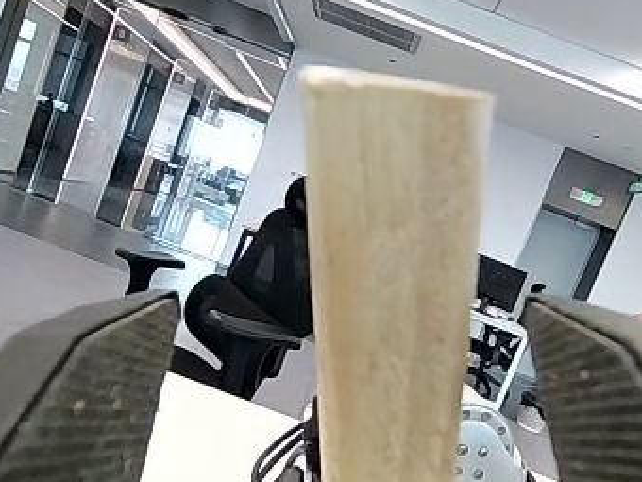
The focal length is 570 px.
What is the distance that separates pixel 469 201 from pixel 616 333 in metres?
0.028

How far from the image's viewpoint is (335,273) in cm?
7.3

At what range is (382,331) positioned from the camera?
0.245ft

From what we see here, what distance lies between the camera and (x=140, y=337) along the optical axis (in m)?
0.086

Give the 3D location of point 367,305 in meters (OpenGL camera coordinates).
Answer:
(0.006, -0.008, -0.074)

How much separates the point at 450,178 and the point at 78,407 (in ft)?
0.168

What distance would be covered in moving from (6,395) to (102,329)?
0.017 m

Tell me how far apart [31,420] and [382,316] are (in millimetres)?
41

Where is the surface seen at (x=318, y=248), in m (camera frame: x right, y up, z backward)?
(0.000, -0.001, -0.074)

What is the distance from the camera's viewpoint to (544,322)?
9.1 centimetres

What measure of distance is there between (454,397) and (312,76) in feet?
0.149

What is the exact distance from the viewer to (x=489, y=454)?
0.298 m

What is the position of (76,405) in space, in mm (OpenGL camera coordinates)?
(-28, -19, -66)

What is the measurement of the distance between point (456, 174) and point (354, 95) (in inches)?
0.60

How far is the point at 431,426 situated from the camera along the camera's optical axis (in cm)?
7.7

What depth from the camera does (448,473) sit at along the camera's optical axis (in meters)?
0.081

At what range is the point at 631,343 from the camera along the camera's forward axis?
0.070 m

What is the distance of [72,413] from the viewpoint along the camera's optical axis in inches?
2.58
